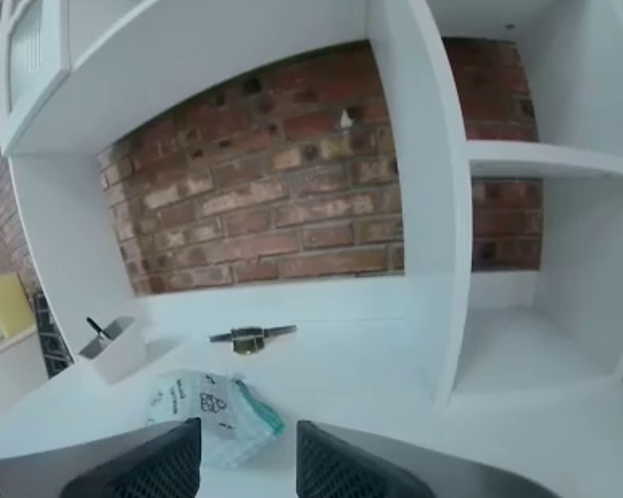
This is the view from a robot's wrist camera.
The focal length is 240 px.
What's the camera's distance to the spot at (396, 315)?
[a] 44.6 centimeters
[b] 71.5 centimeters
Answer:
[a] 44.6 centimeters
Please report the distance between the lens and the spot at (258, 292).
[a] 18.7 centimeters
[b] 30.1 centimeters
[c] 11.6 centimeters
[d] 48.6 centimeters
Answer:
[d] 48.6 centimeters
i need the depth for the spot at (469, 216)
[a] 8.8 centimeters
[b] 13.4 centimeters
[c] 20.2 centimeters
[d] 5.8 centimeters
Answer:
[c] 20.2 centimeters
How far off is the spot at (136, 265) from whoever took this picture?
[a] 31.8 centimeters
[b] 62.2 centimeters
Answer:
[b] 62.2 centimeters
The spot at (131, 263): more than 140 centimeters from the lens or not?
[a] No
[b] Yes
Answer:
[a] No
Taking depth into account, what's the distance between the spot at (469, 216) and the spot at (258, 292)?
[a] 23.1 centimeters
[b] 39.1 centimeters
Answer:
[b] 39.1 centimeters
